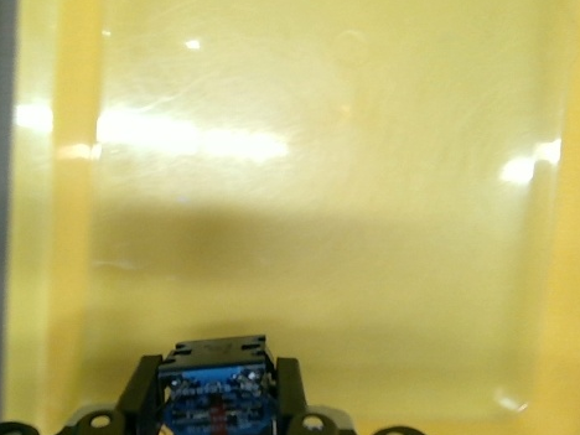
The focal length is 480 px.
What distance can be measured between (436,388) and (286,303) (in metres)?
0.086

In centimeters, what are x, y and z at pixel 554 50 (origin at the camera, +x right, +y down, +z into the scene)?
(12.6, -8.0, 23.6)

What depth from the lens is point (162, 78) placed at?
0.655 feet

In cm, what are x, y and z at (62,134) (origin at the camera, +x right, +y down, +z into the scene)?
(-8.7, -3.2, 17.7)

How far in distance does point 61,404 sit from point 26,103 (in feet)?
0.390

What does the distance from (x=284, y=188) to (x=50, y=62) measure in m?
0.106

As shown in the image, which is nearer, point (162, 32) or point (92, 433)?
point (92, 433)

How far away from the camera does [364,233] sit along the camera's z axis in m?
0.223

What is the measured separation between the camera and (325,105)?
21.6cm

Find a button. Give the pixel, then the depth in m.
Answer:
(217, 399), 0.145 m

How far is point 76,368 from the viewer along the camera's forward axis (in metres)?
0.196

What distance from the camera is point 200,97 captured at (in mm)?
204

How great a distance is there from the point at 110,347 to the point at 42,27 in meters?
0.131

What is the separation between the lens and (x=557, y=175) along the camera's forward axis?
24.1cm

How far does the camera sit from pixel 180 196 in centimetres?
20.5

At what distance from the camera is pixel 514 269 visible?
24.1 cm

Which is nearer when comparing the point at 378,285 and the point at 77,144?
the point at 77,144

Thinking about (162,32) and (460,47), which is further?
(460,47)
